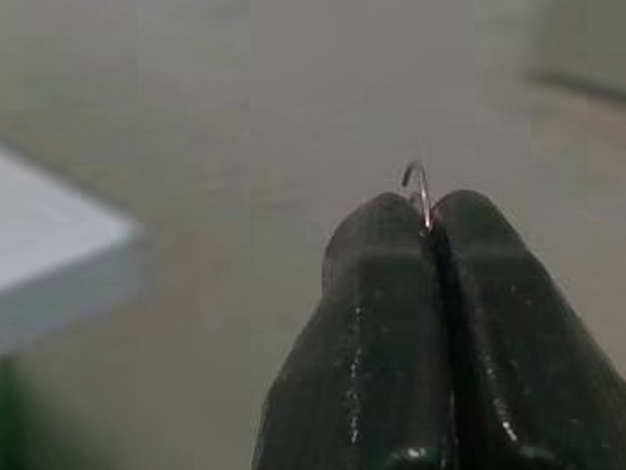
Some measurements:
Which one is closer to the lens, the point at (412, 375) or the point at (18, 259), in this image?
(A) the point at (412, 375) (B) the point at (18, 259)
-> (A) the point at (412, 375)
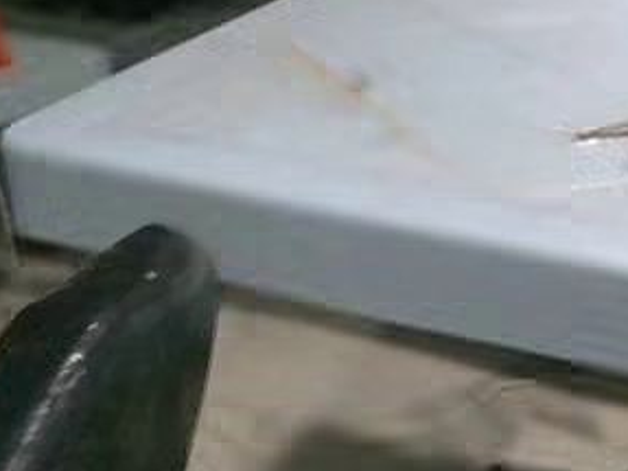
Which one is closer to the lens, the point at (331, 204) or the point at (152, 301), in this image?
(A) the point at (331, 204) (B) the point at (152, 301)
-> (B) the point at (152, 301)
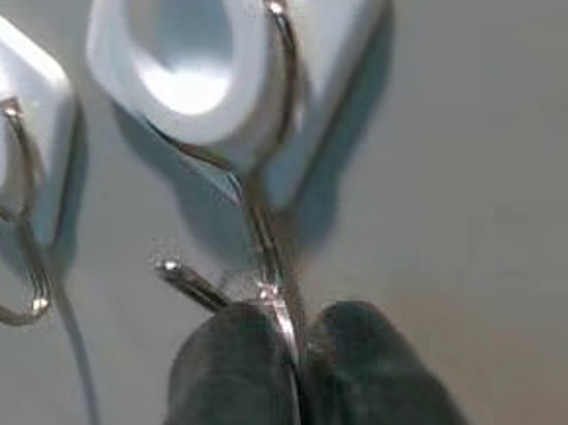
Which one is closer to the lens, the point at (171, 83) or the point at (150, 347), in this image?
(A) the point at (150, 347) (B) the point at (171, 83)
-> (B) the point at (171, 83)
